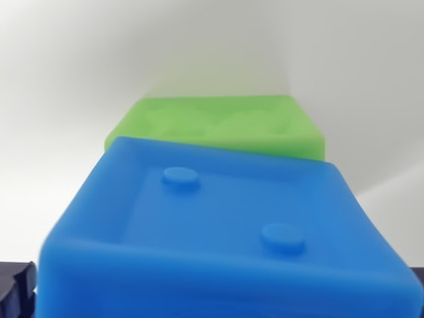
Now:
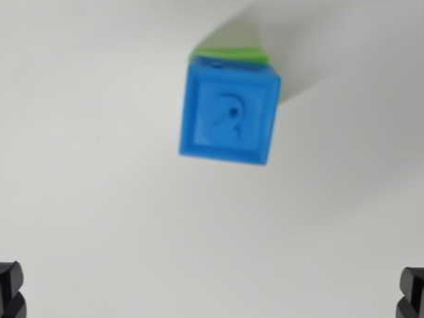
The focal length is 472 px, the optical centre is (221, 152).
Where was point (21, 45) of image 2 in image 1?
out of view
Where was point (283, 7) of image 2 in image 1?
[343, 5]
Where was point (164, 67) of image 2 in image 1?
[77, 140]
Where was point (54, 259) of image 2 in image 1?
out of view
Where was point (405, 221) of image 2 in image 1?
out of view
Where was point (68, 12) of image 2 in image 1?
out of view
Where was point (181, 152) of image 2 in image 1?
out of view
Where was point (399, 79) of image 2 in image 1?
out of view
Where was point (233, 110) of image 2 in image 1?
out of view
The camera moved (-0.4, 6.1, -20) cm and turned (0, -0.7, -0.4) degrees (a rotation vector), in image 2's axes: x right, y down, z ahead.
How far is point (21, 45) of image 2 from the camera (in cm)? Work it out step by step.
In image 1: out of view, so can't triangulate
Estimated depth ≈ 36.3 cm
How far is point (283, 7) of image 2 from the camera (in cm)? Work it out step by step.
In image 1: (343, 5)
Lens distortion: small
Corrected for the turn = (343, 5) rotated by (0, 0.7, 0.4) degrees = (350, 5)
Disparity in x = 350 − 283 = 67 px
Pixels from centre = 350 − 221 = 129 px
Depth = (focal length × move right − pixels from centre × move ahead) / disparity = (472 × (-0.4) − 129 × (-20)) / 67 = (-188.8 − (-2580)) / 67 = 2391.2 / 67 = 35.7 cm
